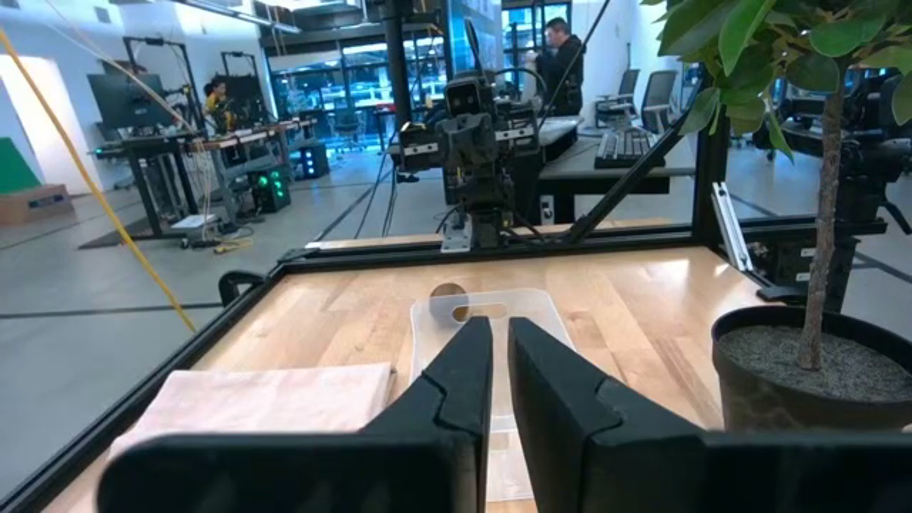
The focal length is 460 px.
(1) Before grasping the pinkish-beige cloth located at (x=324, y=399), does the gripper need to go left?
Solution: Yep
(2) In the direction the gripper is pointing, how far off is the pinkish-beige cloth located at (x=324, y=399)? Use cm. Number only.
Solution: 26.9
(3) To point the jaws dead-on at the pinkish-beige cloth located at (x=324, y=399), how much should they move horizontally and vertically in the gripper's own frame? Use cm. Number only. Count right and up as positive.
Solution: (-14.0, -21.8)
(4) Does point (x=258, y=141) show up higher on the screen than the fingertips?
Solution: Yep
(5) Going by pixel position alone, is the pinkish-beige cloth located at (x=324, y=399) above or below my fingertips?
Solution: Below
